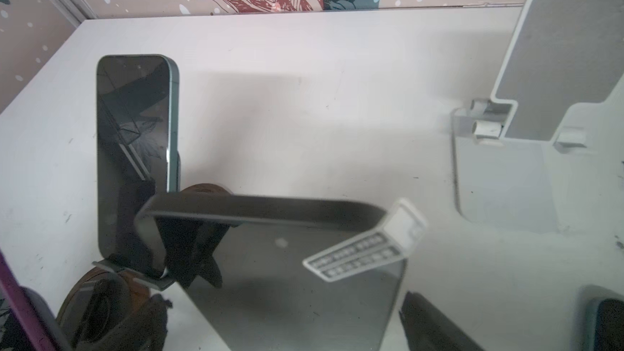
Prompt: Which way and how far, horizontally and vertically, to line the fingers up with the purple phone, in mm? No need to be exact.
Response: 180 millimeters left / 75 millimeters down

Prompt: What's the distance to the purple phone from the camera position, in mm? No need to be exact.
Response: approximately 152 millimeters

